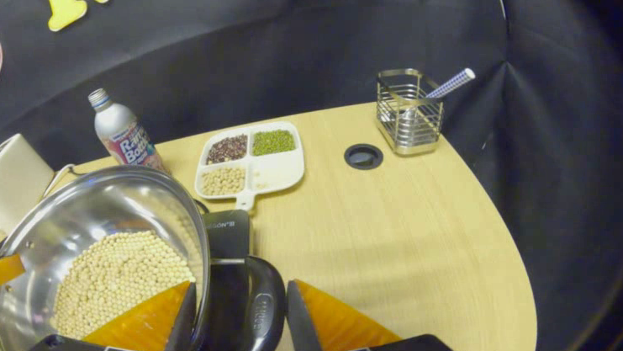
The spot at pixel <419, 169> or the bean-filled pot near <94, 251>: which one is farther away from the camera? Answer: the spot at pixel <419, 169>
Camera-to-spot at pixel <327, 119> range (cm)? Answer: 45.8 cm
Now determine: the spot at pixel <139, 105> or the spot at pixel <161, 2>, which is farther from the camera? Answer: the spot at pixel <139, 105>
